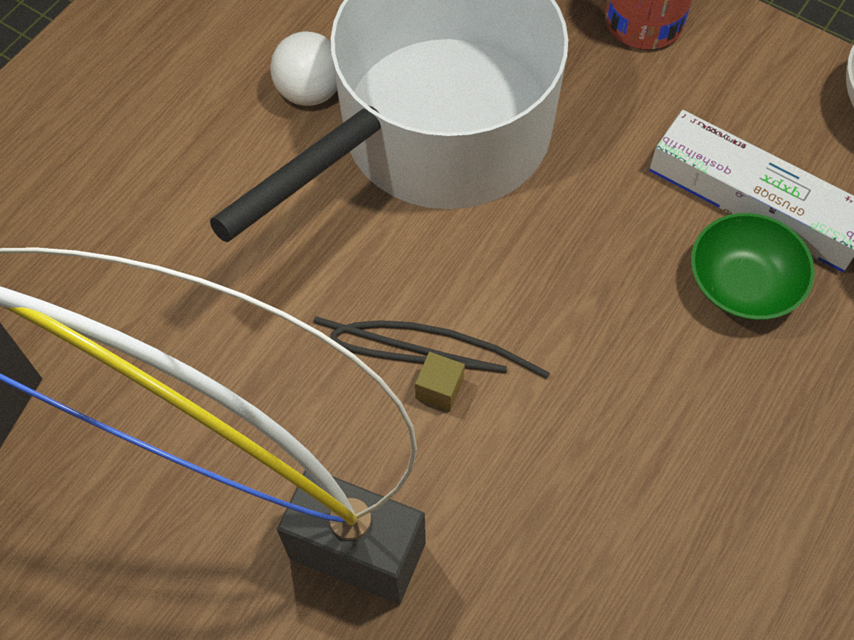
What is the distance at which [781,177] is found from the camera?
996 mm

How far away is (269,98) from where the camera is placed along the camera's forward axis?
108.6 cm

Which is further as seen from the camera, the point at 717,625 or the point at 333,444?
the point at 333,444

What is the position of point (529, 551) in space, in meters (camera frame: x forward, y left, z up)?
(0.889, -0.079, -0.179)

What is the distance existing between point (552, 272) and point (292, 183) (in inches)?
9.76

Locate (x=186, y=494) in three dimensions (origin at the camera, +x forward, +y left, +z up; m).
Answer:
(0.911, 0.191, -0.138)

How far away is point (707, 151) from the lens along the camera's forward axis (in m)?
1.009

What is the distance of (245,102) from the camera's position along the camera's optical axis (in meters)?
1.085

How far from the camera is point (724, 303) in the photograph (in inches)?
38.46

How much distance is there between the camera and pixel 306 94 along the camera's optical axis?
104.1cm

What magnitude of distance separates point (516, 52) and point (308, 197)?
0.245 m

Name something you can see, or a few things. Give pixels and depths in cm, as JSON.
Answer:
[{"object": "bowl", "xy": [752, 266], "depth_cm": 99.6}, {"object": "ball", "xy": [304, 68], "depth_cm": 102.7}]

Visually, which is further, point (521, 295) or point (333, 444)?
point (521, 295)

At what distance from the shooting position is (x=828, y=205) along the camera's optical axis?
3.225ft

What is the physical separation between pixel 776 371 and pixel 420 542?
1.101 feet

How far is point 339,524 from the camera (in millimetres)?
808

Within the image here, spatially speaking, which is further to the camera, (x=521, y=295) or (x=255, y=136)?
(x=255, y=136)

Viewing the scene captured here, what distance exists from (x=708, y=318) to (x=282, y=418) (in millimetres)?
368
